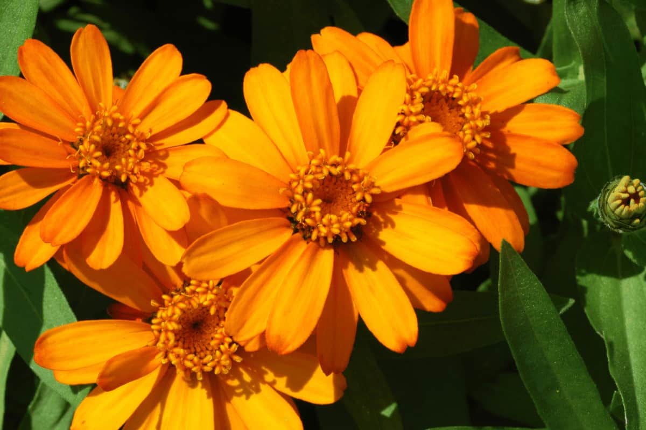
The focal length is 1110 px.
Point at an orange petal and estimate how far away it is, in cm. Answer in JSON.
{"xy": [89, 343], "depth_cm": 16.0}
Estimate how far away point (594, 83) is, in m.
0.183
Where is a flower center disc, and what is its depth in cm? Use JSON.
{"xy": [443, 109], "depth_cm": 17.1}
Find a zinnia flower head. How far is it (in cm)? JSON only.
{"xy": [327, 210], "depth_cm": 16.3}
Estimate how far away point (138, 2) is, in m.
0.214
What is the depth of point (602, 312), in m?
0.183
